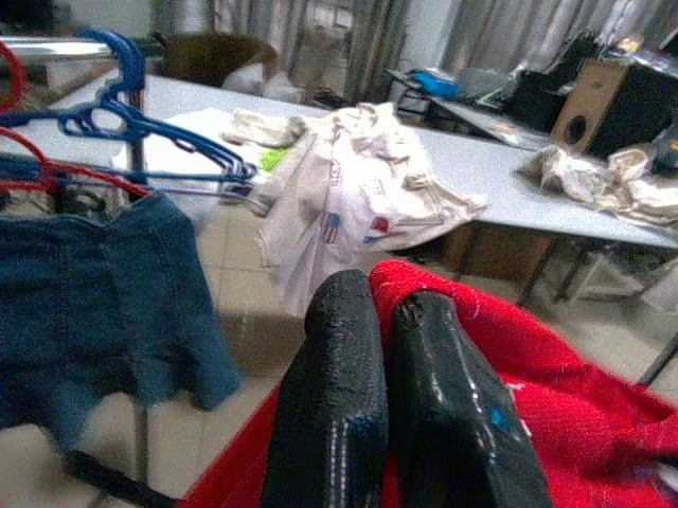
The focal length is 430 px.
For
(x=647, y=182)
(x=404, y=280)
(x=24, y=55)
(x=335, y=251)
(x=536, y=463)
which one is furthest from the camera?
(x=647, y=182)

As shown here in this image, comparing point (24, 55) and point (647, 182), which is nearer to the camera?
point (24, 55)

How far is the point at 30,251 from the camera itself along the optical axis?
40.8 cm

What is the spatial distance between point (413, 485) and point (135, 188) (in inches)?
17.52

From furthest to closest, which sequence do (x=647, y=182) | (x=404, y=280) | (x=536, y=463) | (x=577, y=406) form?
(x=647, y=182), (x=577, y=406), (x=404, y=280), (x=536, y=463)

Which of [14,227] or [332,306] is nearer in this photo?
[332,306]

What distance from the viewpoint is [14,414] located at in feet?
1.55

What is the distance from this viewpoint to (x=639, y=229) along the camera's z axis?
100.4cm

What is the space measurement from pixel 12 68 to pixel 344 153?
509 millimetres

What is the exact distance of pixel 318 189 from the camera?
28.32 inches

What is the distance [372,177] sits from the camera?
76.1 cm

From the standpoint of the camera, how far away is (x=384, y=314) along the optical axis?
3.12 inches

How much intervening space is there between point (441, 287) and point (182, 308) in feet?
1.60

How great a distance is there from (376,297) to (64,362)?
1.667 feet

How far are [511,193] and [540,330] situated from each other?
0.98m

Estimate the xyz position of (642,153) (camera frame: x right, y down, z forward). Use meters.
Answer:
(0.750, -0.252, 1.074)

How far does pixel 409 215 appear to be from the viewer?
29.98 inches

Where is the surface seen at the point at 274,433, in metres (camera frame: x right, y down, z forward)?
(-0.010, 0.026, 0.062)

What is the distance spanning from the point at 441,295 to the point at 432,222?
2.366 feet

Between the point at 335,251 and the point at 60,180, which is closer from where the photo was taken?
the point at 60,180

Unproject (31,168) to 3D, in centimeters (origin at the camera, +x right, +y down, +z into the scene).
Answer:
(-29.9, -8.2, 41.0)

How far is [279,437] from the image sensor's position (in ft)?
0.20

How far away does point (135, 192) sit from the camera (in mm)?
436
